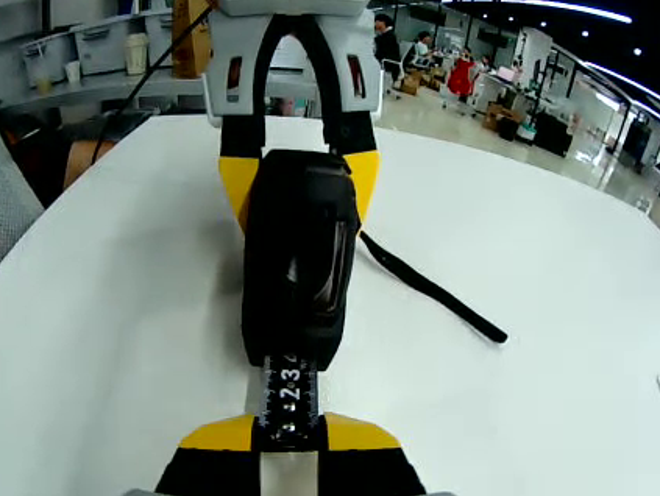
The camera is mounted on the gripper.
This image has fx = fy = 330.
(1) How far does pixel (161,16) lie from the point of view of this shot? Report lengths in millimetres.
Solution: 802 millimetres
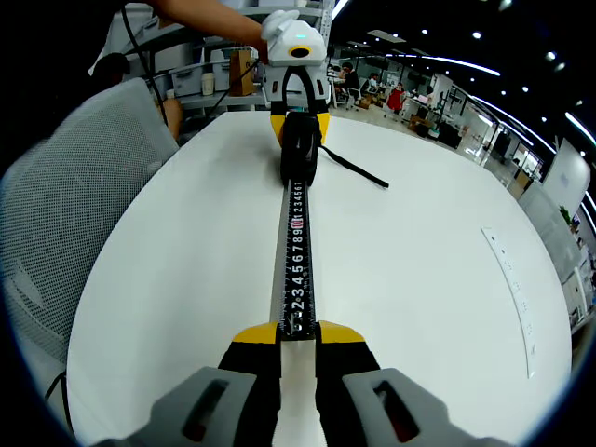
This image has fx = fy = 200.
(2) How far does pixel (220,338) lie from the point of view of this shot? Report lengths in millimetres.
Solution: 122 millimetres
